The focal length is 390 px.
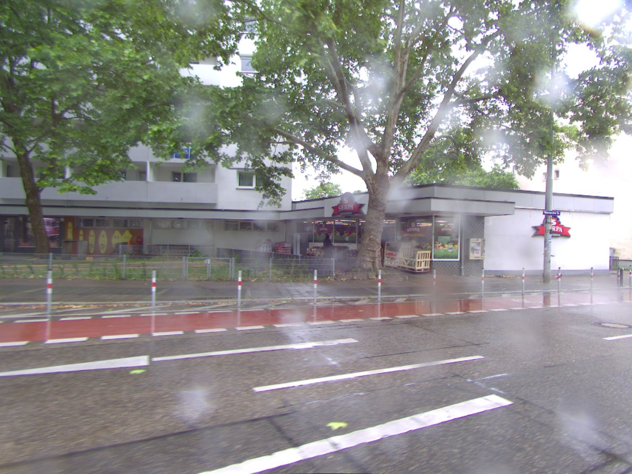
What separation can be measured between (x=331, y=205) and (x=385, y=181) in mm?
6098

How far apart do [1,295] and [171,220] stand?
1948 cm

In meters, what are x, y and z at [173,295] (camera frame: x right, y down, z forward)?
(-3.70, 1.47, 10.33)

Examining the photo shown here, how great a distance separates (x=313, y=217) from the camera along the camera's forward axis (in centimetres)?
2709

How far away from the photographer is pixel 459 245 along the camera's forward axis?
19.3 metres

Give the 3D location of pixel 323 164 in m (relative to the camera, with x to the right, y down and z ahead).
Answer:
(0.53, -4.47, 24.99)

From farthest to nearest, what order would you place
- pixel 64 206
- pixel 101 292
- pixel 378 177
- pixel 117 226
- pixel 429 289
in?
pixel 117 226 → pixel 64 206 → pixel 378 177 → pixel 429 289 → pixel 101 292

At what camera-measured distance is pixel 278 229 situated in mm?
28982

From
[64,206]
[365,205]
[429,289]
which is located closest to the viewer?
[429,289]

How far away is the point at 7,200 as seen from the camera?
94.3 feet

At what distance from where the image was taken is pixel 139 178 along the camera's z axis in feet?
93.3

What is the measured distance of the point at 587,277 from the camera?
15223 mm

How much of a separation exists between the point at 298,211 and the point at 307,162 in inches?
119

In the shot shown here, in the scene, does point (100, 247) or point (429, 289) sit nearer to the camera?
point (429, 289)

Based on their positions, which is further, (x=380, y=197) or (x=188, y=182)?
(x=188, y=182)

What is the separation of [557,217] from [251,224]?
19999 millimetres

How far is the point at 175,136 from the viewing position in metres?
10.6

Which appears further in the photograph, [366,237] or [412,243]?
[412,243]

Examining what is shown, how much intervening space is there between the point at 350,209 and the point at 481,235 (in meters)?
6.79

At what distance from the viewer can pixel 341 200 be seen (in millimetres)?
21075

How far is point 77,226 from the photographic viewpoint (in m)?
28.8

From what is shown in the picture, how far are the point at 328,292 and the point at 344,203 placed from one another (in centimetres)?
1042

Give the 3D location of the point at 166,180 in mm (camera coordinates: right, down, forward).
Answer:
(-10691, -3881, 28525)
